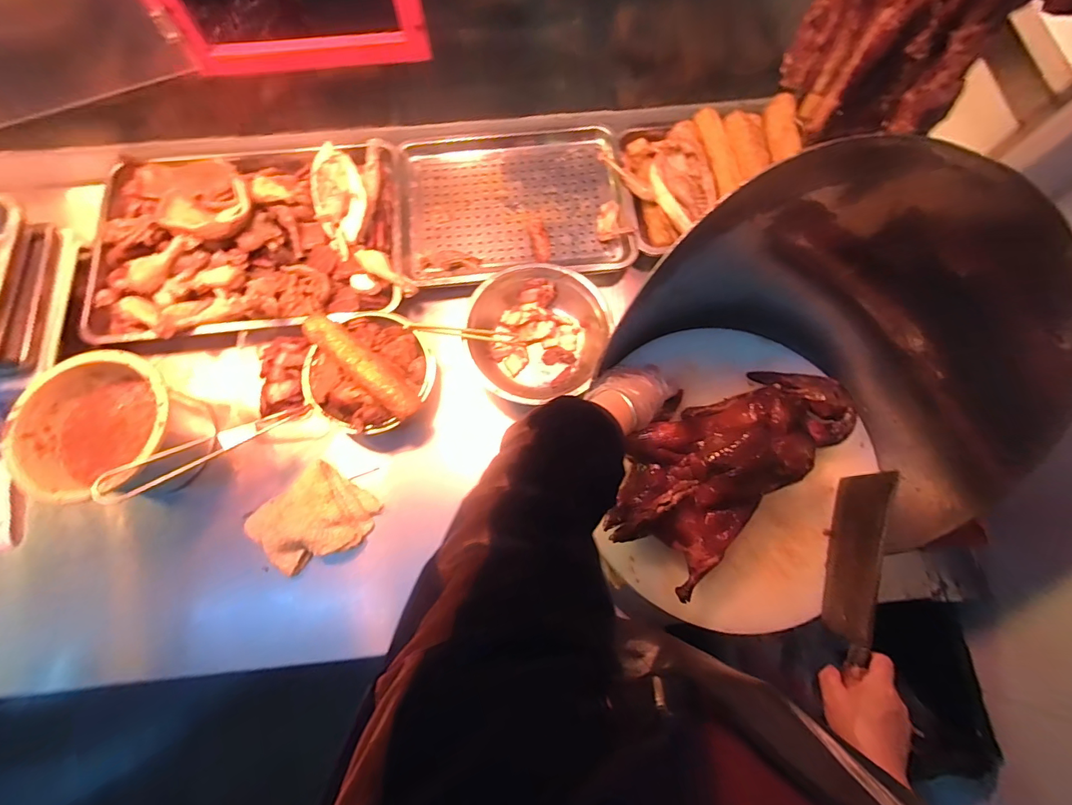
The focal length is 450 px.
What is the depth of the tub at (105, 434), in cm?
62.0
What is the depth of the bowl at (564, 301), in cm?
70.3
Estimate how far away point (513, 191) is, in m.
0.756
